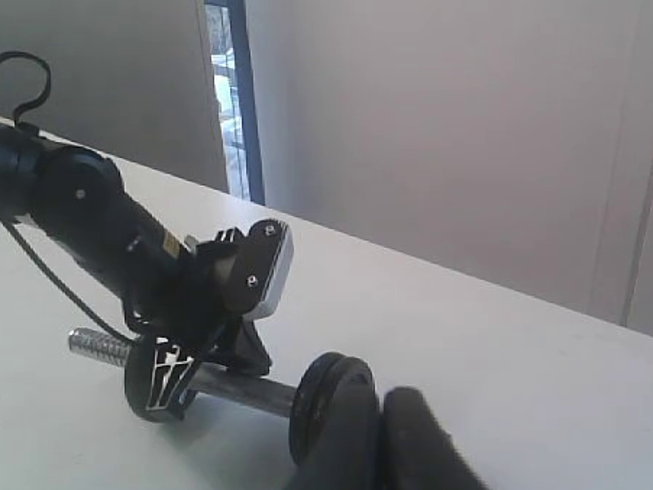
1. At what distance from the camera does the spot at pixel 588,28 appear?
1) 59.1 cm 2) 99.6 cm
2)
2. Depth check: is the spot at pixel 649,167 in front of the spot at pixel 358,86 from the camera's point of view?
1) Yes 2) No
1)
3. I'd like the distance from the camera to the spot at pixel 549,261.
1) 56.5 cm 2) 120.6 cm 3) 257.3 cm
2)
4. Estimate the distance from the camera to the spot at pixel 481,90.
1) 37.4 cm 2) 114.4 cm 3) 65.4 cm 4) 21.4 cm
2)
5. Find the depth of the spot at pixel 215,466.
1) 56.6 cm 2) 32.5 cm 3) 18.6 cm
1)
